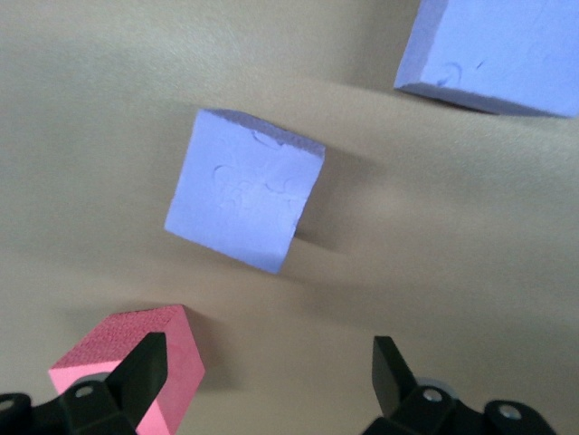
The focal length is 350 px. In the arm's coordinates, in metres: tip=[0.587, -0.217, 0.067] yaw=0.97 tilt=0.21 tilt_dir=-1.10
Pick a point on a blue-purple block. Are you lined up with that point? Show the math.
Blue-purple block: pixel (250, 172)
Going straight down, the gripper lands at: (288, 284)
Error right in the image ≈ -0.009 m
Error up in the image ≈ 0.084 m
Image right, in the arm's axes = (cos(yaw), sin(yaw)) = (cos(0.97), sin(0.97)) = (0.565, 0.825)
Image up, in the arm's axes = (-sin(yaw), cos(yaw)) = (-0.825, 0.565)
Move = error right × image right + error up × image up = -0.009 × (0.565, 0.825) + 0.084 × (-0.825, 0.565) = (-0.074, 0.040) m
New position = tip + move = (0.587, -0.217) + (-0.074, 0.040) = (0.513, -0.177) m
Distance to move = √((-0.074)² + 0.040²) = 0.084 m
Lined up (within 0.02 m)? 0.084 ≥ 0.02, so no
